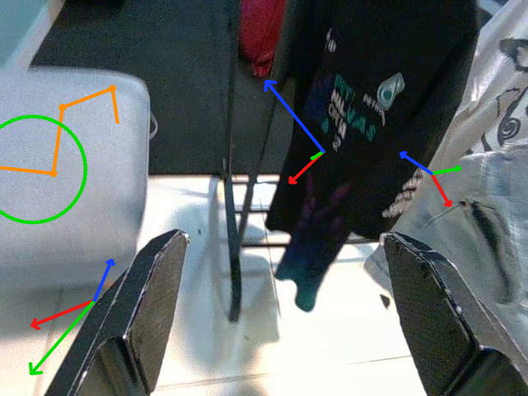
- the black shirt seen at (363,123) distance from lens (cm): 48
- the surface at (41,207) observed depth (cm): 60
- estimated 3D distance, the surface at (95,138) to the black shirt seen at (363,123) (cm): 57
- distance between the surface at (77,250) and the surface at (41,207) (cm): 10
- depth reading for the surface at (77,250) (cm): 61
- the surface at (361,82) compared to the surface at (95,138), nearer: surface at (361,82)
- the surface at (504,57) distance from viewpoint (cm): 63
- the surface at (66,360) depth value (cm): 6
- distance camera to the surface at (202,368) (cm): 78
